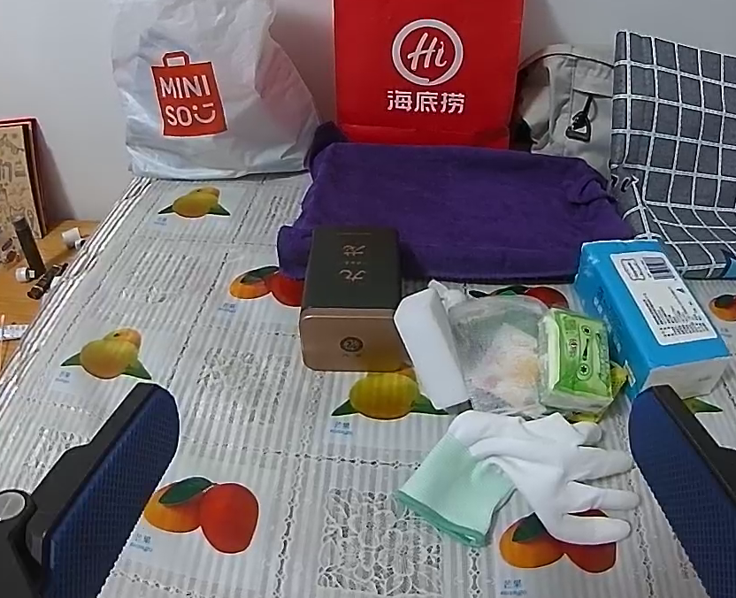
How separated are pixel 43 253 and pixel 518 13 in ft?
2.73

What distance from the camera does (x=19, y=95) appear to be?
76.1 cm

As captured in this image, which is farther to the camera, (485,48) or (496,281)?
(485,48)

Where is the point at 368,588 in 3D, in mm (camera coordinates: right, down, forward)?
(-2, 185, 312)

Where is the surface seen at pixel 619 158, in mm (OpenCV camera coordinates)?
(299, -162, 582)

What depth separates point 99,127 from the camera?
2.631 ft

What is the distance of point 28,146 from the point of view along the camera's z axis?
0.79 m

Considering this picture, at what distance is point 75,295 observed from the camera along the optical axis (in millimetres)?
504

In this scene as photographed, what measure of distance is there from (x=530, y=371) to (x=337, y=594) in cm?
21.5

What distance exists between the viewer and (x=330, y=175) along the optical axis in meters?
0.62

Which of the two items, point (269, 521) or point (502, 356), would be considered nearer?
point (269, 521)

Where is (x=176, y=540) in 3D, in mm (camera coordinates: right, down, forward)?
(-131, 167, 331)

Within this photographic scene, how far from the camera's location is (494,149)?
65.5cm

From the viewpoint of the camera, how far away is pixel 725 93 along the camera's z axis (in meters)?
0.56

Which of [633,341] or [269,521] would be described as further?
[633,341]

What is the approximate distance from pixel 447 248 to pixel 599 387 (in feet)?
0.67

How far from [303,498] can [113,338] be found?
0.24 m

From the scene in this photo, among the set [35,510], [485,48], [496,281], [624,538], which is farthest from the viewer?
[485,48]

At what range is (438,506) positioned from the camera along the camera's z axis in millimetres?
353

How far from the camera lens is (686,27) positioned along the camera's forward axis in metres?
0.65

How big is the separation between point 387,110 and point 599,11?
0.35 metres

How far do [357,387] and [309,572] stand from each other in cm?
16.3

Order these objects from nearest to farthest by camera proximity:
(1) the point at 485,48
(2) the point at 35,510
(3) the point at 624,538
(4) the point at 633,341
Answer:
(2) the point at 35,510, (3) the point at 624,538, (4) the point at 633,341, (1) the point at 485,48
